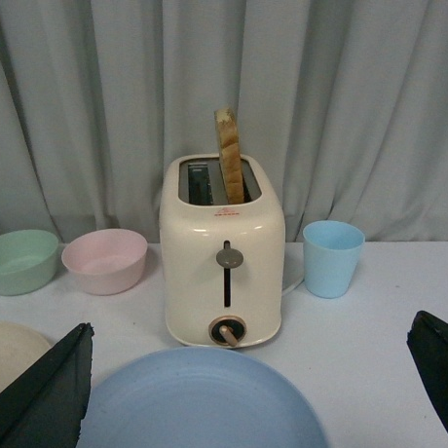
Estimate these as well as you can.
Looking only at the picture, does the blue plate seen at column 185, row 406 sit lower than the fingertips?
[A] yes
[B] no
A
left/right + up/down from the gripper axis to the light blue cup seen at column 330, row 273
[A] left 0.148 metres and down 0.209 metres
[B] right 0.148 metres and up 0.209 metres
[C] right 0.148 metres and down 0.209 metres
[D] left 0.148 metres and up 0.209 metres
C
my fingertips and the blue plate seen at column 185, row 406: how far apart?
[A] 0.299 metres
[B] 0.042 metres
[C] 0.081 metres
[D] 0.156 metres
A
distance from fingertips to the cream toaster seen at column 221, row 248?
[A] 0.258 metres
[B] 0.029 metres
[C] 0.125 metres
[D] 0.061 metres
A
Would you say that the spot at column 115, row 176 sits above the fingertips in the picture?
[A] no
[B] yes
B
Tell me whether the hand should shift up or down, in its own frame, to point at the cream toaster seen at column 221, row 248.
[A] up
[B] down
B
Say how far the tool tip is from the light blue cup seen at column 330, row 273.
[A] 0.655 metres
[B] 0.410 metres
B
